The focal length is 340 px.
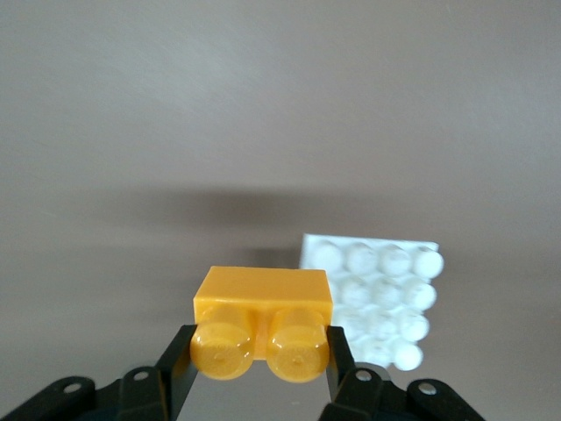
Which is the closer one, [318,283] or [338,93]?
[318,283]

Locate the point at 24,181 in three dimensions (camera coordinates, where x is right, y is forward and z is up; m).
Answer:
(-0.192, 0.251, 0.024)

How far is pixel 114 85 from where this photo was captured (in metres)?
0.247

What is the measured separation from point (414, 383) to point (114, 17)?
283 mm

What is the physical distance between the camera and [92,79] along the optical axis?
24.4cm

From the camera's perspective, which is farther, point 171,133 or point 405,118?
point 405,118

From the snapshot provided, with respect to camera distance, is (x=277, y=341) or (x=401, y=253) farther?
(x=401, y=253)

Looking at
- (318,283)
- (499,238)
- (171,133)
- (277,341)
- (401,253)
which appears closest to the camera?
(277,341)

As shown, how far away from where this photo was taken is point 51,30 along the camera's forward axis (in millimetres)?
233

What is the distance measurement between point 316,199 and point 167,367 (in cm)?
19.9

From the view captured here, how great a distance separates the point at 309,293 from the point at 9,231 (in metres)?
0.242

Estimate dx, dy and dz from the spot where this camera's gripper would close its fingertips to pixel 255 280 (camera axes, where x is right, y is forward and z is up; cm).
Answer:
(-0.4, 0.7, 2.9)

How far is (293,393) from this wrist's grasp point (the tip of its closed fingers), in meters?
0.207

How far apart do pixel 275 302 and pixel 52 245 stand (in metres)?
0.210

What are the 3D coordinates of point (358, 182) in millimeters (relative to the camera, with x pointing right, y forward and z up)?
(66, 298, 28)

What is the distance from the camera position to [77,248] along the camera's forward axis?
0.268 m

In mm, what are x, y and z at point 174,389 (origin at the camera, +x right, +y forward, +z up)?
(-40, 124, -64)

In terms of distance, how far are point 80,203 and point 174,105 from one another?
0.105m

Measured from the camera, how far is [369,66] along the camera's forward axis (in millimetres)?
277

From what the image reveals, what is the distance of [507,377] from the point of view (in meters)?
0.382

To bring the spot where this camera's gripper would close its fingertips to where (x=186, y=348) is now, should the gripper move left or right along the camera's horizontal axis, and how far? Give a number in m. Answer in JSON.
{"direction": "left", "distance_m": 0.029}

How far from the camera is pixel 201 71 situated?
25.6 cm

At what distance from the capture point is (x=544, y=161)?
327 millimetres

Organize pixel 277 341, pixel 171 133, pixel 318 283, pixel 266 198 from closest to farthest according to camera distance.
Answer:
pixel 277 341
pixel 318 283
pixel 171 133
pixel 266 198

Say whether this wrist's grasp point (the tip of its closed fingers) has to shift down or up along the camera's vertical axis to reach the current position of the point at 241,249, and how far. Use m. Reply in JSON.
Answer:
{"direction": "up", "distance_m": 0.032}

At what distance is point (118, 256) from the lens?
27.5 centimetres

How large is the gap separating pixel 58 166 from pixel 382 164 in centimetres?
26.0
